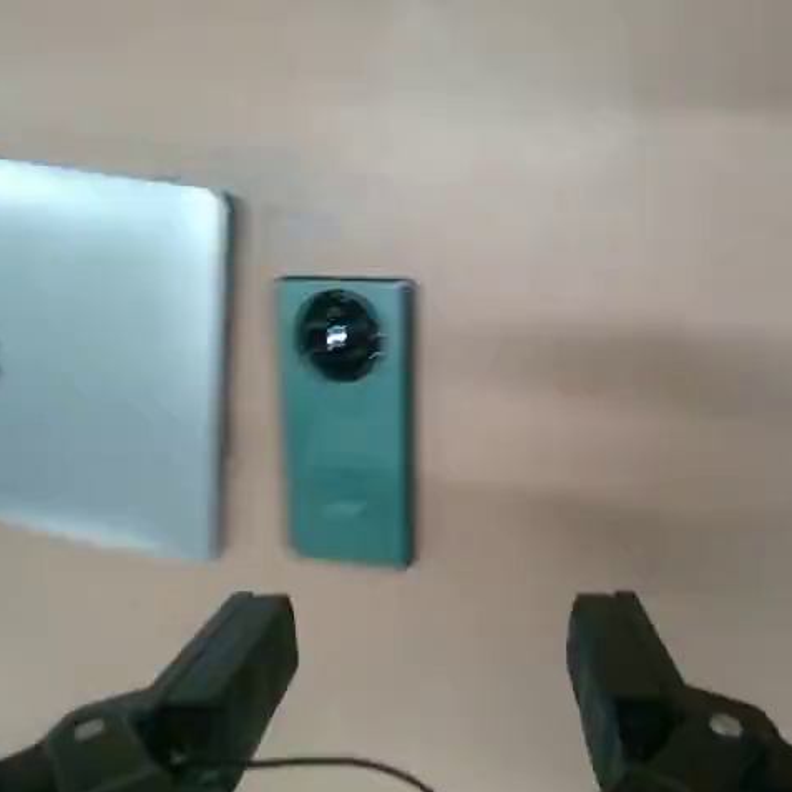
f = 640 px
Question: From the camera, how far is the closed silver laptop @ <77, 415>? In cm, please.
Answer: About 36.1 centimeters.

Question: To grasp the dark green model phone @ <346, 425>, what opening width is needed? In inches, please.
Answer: About 2.8 inches.

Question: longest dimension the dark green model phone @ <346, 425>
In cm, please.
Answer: About 15.2 centimeters.

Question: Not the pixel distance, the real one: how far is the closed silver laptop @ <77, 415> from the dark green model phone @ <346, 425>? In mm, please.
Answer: About 162 millimeters.

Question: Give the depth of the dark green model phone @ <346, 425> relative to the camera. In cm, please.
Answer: About 33.2 centimeters.

